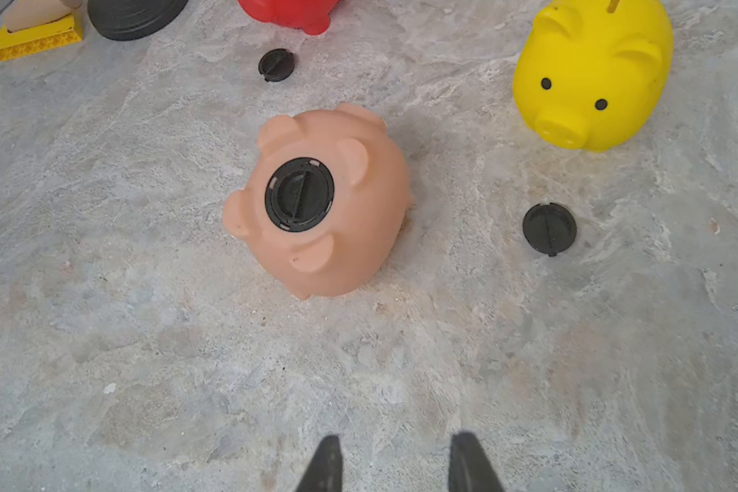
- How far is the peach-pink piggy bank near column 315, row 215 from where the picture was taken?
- 282 millimetres.
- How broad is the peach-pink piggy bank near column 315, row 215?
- 97 millimetres.
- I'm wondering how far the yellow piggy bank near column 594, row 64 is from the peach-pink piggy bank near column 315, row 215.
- 195 millimetres.
